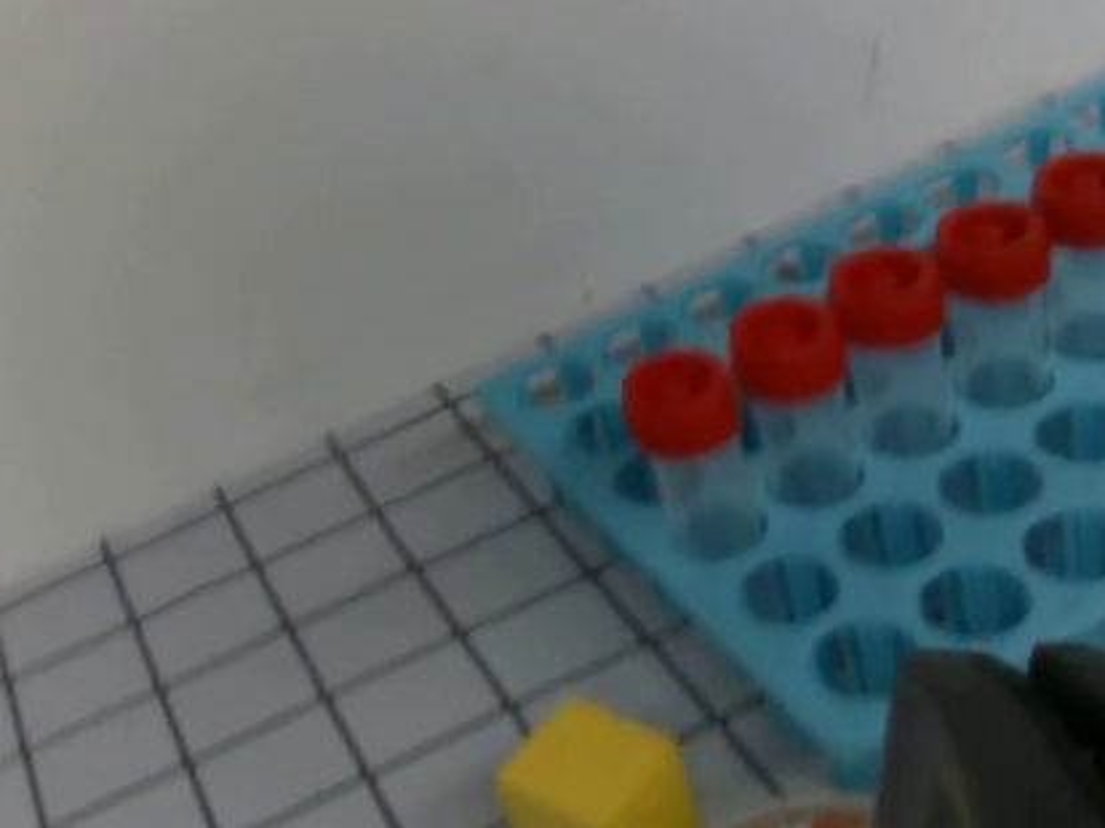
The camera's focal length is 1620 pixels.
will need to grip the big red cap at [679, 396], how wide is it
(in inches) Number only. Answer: 1.2
